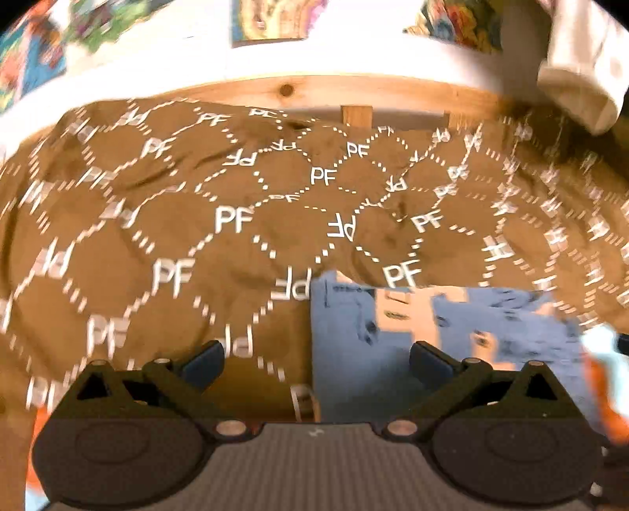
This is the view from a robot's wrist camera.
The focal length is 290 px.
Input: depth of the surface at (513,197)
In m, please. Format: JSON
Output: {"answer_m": 0.306}
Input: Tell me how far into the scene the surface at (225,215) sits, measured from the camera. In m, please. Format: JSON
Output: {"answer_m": 0.237}
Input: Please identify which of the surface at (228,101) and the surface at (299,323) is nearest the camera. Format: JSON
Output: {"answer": "surface at (299,323)"}
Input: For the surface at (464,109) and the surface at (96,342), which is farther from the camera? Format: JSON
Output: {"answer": "surface at (464,109)"}
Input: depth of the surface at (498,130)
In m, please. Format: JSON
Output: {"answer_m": 0.358}
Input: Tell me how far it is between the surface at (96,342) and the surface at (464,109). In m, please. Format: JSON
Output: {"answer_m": 0.580}
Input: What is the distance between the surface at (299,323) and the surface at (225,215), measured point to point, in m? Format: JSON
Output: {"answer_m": 0.110}
